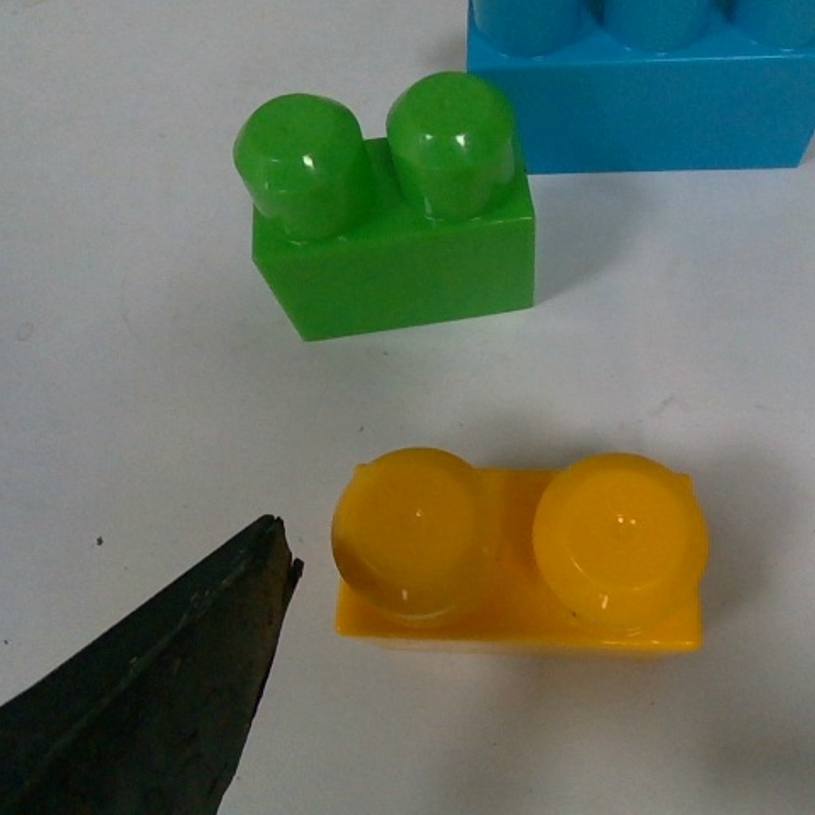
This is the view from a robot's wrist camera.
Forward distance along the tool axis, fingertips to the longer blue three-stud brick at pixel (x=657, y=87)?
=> The longer blue three-stud brick at pixel (x=657, y=87) is 11.2 centimetres ahead.
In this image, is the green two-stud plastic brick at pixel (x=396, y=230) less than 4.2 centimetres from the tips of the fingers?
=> No
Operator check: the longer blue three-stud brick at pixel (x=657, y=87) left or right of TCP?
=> Pretty sure it's right.
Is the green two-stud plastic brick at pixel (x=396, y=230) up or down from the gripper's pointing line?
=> For pointing at the green two-stud plastic brick at pixel (x=396, y=230), the required vertical shift in the gripper's frame is up.
